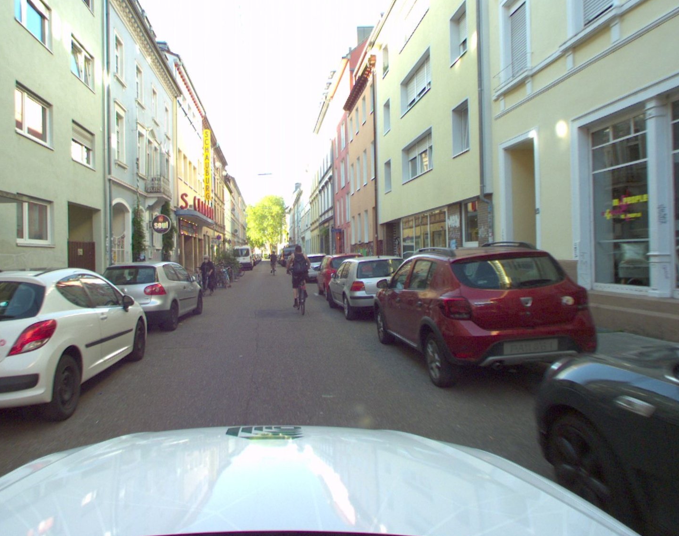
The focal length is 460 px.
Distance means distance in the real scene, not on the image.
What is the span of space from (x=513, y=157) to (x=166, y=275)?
28.9 ft

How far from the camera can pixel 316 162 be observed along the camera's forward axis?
53.7m

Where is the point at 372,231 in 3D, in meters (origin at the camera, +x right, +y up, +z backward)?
(1.57, 1.93, -25.16)

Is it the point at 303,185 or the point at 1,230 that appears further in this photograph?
the point at 303,185

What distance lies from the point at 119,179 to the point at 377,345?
46.3ft

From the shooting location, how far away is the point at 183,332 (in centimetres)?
899

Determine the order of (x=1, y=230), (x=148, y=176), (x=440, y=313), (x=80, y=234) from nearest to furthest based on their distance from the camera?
(x=440, y=313)
(x=1, y=230)
(x=80, y=234)
(x=148, y=176)

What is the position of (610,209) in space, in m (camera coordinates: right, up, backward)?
(4.90, 1.10, -9.62)

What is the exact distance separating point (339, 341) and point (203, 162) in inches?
1530

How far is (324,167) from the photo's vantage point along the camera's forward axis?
47.0 m

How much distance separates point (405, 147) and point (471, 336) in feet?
49.5

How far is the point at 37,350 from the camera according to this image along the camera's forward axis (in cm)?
374

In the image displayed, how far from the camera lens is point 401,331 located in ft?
23.0

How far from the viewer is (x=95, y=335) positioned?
15.7 ft

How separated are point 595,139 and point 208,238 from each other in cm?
4164

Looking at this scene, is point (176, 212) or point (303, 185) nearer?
point (176, 212)

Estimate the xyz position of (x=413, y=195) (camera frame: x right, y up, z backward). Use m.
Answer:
(2.65, 2.76, -18.25)

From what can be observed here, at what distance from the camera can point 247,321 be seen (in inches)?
411

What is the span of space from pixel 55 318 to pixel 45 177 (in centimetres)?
948

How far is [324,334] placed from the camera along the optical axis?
8974mm

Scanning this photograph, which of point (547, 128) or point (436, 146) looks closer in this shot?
point (547, 128)

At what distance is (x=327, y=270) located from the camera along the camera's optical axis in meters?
15.4

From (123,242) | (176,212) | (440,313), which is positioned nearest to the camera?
(440,313)
